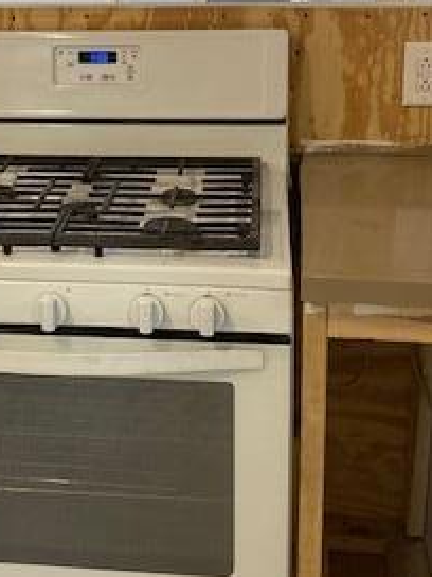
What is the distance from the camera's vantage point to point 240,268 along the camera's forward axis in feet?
5.27

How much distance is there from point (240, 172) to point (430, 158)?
414 millimetres

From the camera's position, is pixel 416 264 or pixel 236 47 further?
pixel 236 47

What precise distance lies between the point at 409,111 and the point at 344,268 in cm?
67

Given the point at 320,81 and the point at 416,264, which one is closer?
the point at 416,264

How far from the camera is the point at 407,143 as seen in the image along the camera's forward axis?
2.19m

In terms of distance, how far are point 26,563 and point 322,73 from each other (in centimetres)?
107

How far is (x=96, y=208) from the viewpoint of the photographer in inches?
70.3

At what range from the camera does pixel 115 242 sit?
1.65 meters

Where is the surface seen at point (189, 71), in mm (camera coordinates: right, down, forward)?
(-49, -411, 2039)

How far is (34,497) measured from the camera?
1.76 m

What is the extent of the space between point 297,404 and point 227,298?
303 millimetres

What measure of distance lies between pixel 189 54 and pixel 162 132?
0.52 feet

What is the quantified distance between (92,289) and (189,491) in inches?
14.0

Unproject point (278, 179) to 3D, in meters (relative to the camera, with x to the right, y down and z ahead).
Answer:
(0.11, -0.20, 2.02)

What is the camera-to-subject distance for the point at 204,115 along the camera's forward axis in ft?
6.73

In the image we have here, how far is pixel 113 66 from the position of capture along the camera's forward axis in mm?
2044

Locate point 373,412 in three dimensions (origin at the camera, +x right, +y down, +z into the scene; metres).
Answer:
(0.33, 0.25, 2.37)

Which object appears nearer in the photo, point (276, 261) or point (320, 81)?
point (276, 261)

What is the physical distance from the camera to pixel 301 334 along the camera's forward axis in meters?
1.68

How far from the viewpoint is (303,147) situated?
2.20 metres
